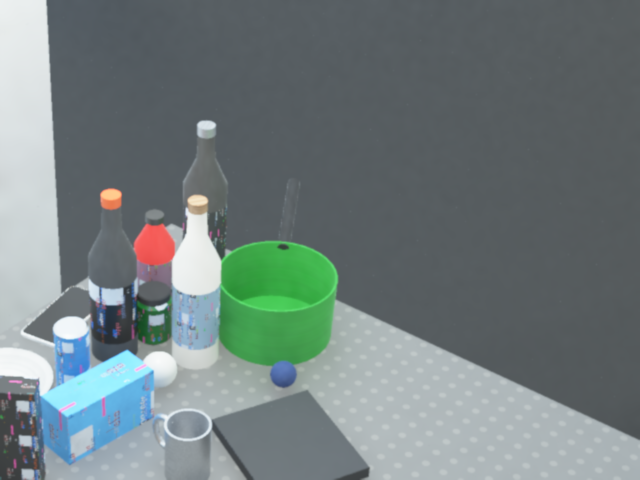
> depth of the bottle at (x=113, y=285)
In meters, please. Number only.
2.12
> depth of the point at (x=537, y=157)
In meters, please. Number only.
4.44
> depth of the mug at (x=185, y=444)
In meters, please. Number only.
1.93
> depth of the ball at (x=283, y=374)
In meters, please. Number only.
2.16
> depth of the point at (x=298, y=394)
In meters, please. Number only.
2.14
